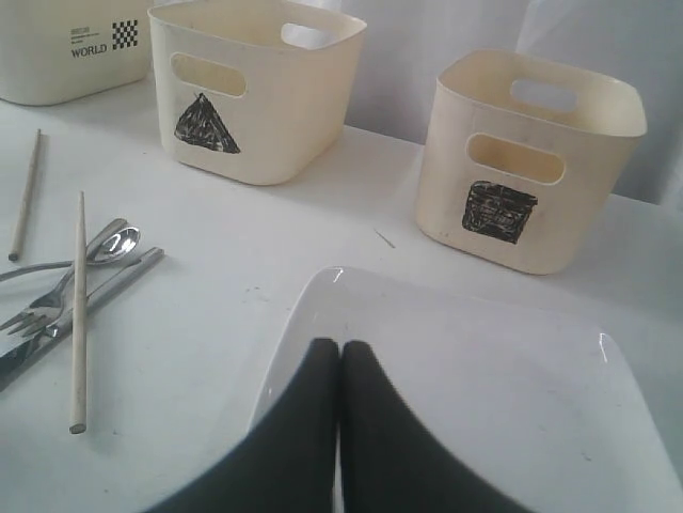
Question: Distance, the surface at (488, 339) to the surface at (306, 491)? Tell me briefly.
Answer: Just about 36.2 centimeters.

Question: Distance, the surface at (192, 167) to the surface at (234, 281)? Tell me briefly.
Answer: Just about 20.4 centimeters.

Question: Distance, the surface at (128, 392) to the surface at (624, 75)? Tell me briefly.
Answer: Just about 68.0 centimeters.

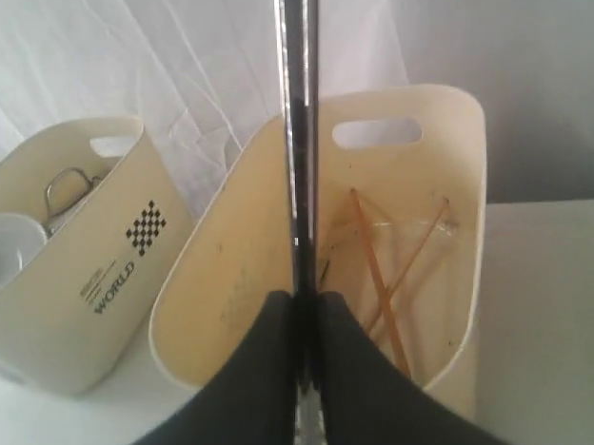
Question: Distance, the surface at (375, 14) to the surface at (465, 284)? Tell me briefly.
Answer: Just about 24.6 centimeters.

Question: Distance, the surface at (233, 153) to the surface at (240, 314)? Tell me briefly.
Answer: Just about 29.5 centimeters.

Question: Distance, the surface at (465, 33) to the surface at (564, 108)? Tell me briefly.
Answer: Just about 11.4 centimeters.

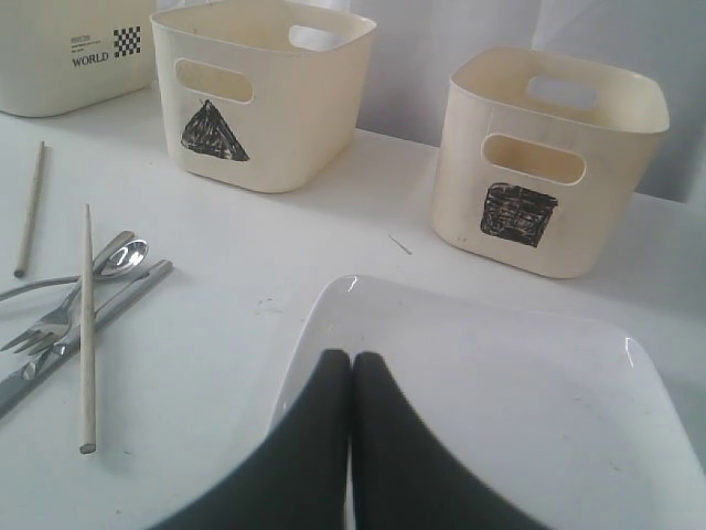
Question: Distance, the surface at (685, 421) to the surface at (100, 427)? Tell me briefly.
Answer: Just about 36.4 centimeters.

Question: Distance, the surface at (396, 113) to the surface at (61, 101)? Tell me briefly.
Answer: Just about 42.9 centimeters.

Question: Distance, the surface at (400, 322) to the surface at (241, 456)? Tell me briefly.
Answer: Just about 15.6 centimeters.

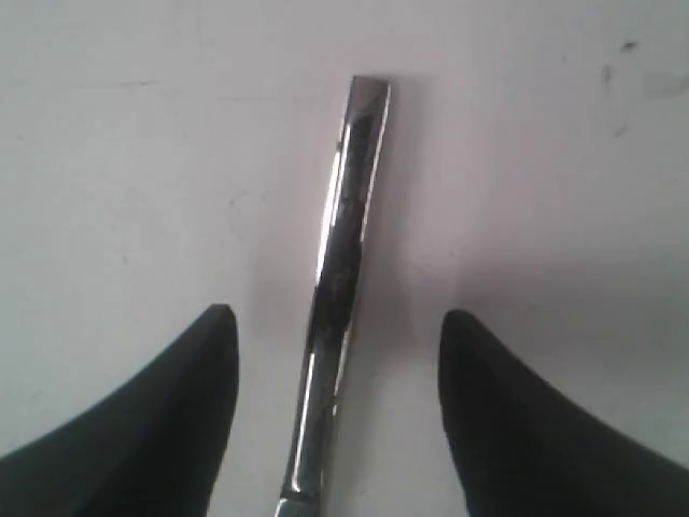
Question: Distance, the surface at (261, 67) to the surface at (146, 298)? Tell me briefly.
Answer: Just about 6.8 centimeters.

Question: Distance, the surface at (468, 340) to the surface at (549, 318)? Tell me briefly.
Answer: Just about 4.4 centimeters.

Question: Distance, the surface at (134, 151) to the surface at (466, 43)? Tell me briefly.
Answer: Just about 8.8 centimeters.

